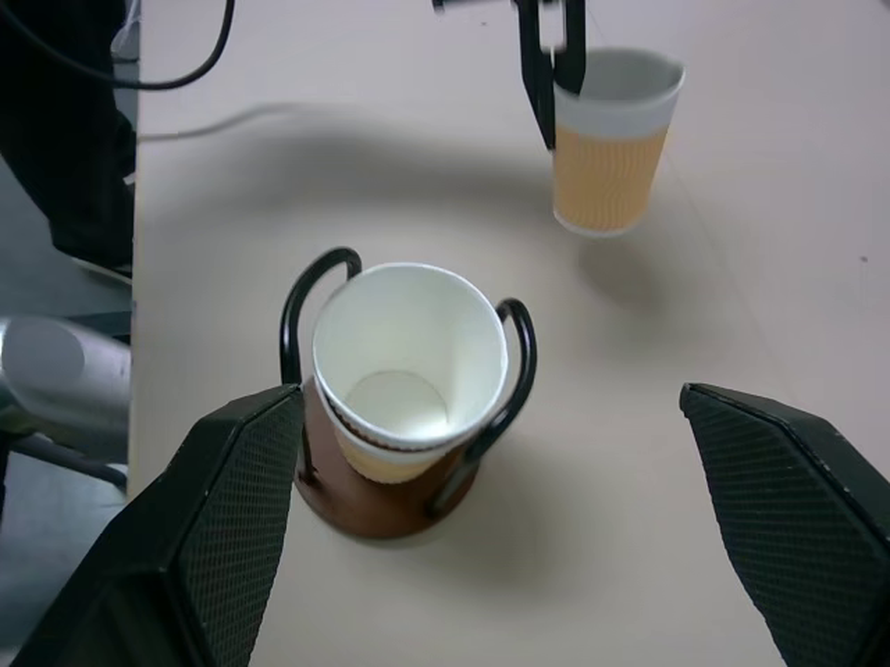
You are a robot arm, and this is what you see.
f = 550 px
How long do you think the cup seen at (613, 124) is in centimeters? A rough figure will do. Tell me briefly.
Looks like 11 cm.
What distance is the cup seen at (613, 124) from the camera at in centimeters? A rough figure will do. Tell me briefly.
Approximately 28 cm.
